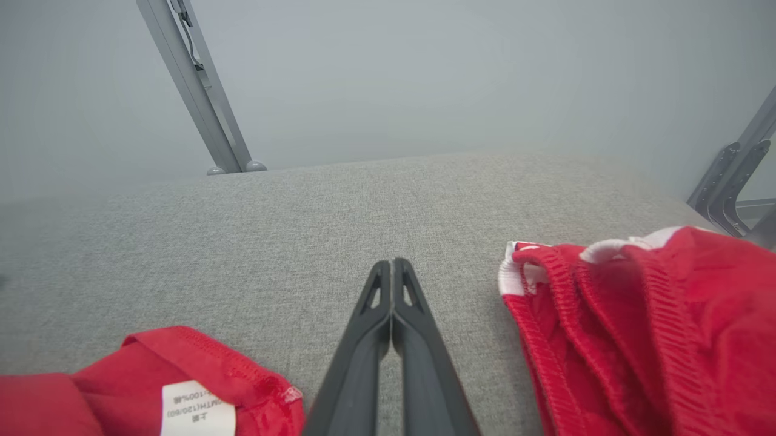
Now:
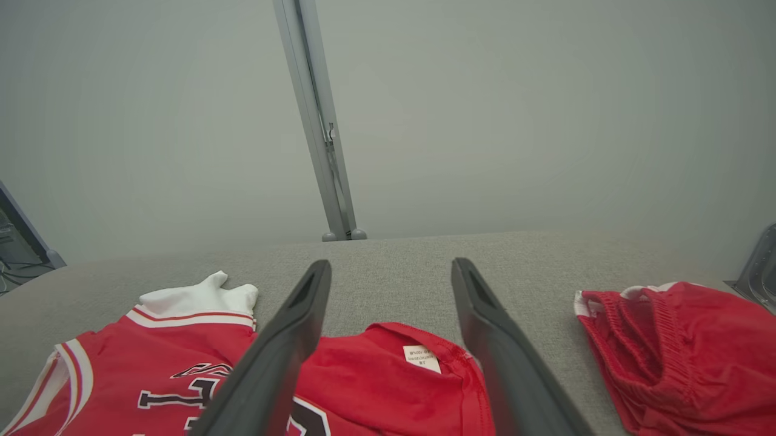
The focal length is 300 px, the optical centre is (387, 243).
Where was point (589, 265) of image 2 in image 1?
[530, 198]
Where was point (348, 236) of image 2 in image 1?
[240, 170]
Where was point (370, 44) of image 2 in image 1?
out of view
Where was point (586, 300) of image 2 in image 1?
[521, 264]
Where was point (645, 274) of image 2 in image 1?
[606, 208]
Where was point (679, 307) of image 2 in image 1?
[687, 278]
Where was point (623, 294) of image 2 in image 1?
[586, 255]
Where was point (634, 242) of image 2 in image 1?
[590, 163]
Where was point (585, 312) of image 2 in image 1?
[518, 287]
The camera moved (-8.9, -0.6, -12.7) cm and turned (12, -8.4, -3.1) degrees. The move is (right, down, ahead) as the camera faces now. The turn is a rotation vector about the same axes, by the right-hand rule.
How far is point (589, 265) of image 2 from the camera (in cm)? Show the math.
Match in image 1: (530, 198)
Lens distortion: small
Without the rotation = (530, 198) rotated by (-12, 8.4, 3.1) degrees = (588, 270)
Parallax in y = 270 - 265 = 5 px, too small to triangulate
Depth ~ 34.6 cm
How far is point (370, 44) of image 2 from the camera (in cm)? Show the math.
Match in image 1: out of view, so can't triangulate
Depth ~ 56.2 cm
